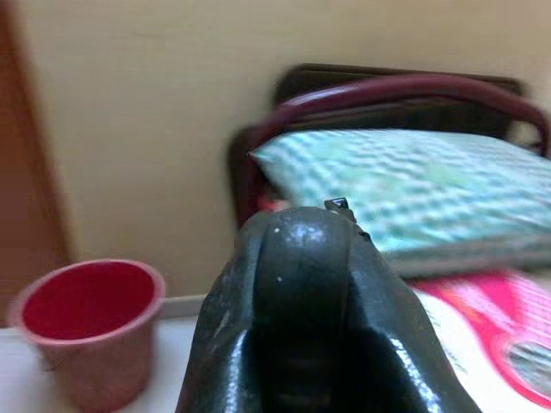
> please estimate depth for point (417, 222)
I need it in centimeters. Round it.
48 cm
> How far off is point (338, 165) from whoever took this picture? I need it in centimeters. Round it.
57 cm
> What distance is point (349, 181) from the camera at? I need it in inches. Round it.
21 in
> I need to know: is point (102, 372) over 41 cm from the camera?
Yes
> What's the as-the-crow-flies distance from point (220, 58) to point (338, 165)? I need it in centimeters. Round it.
44 cm
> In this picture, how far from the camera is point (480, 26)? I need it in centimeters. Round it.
88 cm
